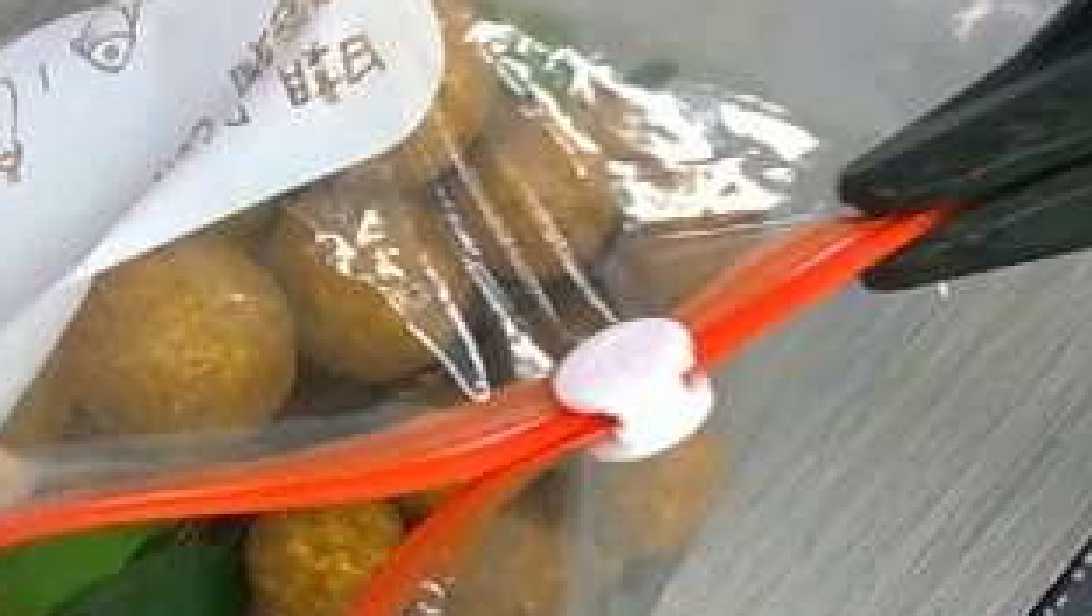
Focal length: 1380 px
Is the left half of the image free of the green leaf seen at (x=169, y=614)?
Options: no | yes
no
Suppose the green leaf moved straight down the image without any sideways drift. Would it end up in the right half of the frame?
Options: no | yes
no
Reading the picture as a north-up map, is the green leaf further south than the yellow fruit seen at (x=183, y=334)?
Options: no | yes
yes
